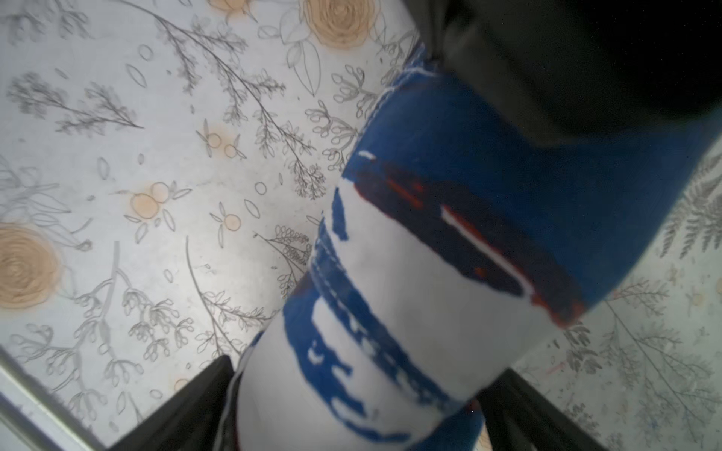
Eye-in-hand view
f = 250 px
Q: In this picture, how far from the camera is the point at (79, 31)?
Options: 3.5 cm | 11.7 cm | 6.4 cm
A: 11.7 cm
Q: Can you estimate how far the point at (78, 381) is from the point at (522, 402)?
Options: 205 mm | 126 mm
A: 205 mm
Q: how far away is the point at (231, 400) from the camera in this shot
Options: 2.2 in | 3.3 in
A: 3.3 in
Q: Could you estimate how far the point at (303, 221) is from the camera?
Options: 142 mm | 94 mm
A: 142 mm
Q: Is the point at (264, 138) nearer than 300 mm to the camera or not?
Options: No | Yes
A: Yes
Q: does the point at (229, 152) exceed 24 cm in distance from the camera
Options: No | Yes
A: No
